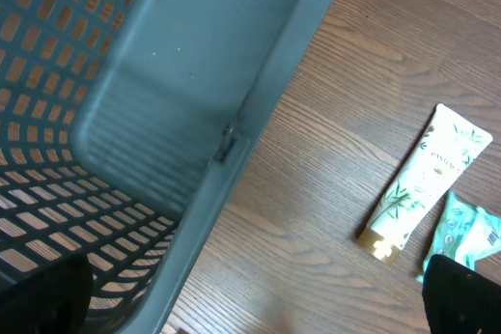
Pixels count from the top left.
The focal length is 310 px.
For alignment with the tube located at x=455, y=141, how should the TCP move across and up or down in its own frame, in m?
0.253 m to the right, then 0.077 m down.

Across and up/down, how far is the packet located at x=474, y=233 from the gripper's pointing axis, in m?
0.262 m to the right, then 0.167 m down.

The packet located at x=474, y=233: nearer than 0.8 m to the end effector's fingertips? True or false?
True.

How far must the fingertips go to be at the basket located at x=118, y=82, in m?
Roughly 0.445 m.

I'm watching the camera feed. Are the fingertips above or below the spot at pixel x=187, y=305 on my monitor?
Above.

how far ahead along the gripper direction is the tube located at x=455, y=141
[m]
Roughly 0.292 m.

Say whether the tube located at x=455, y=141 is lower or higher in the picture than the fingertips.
Higher.

